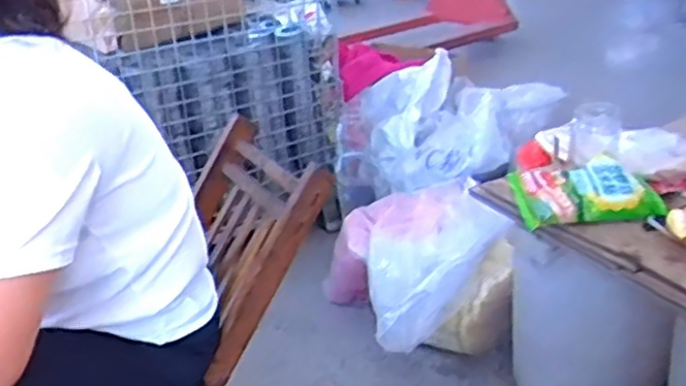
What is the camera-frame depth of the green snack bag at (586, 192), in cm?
120.1
